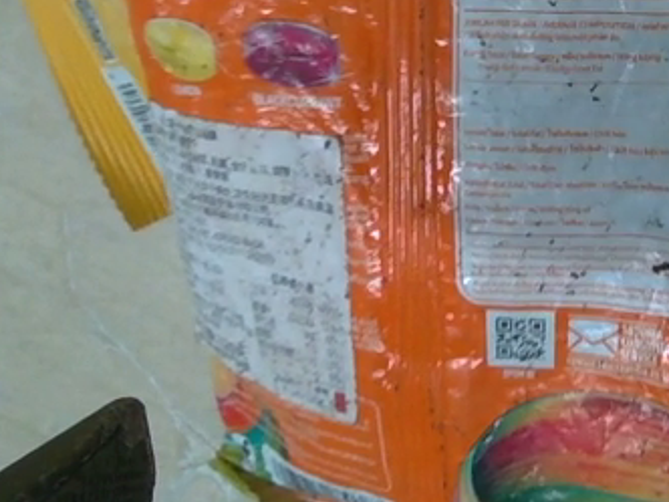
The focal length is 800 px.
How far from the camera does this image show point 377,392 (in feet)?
0.504

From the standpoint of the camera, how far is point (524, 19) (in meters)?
0.113

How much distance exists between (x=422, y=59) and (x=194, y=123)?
0.048 m

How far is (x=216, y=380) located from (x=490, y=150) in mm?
101

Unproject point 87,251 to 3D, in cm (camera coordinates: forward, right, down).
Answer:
(22.9, -6.6, -0.1)

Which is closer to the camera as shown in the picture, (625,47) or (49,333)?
(625,47)

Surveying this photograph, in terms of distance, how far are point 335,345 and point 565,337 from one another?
4.4 centimetres

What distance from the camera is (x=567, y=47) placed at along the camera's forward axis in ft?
0.369

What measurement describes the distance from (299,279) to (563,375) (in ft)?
0.169

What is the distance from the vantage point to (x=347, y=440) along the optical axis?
16.5cm

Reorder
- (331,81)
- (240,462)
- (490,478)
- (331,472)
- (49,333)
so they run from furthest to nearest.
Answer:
1. (49,333)
2. (240,462)
3. (331,472)
4. (490,478)
5. (331,81)

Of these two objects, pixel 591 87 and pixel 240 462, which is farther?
pixel 240 462

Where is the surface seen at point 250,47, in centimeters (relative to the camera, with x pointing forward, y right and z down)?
(13.6, -1.4, -3.5)

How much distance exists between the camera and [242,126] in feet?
0.469

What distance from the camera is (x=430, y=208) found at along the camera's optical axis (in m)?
0.132

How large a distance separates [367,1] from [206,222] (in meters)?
0.057

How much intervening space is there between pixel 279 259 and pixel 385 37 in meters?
0.049

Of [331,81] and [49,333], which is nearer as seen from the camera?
[331,81]

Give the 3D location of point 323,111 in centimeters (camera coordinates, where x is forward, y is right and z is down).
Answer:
(13.4, -0.2, -2.4)

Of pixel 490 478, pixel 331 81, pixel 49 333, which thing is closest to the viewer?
pixel 331 81

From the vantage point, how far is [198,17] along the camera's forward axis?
0.457 ft

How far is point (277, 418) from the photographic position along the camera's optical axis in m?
0.180

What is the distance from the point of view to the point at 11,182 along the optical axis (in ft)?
0.775
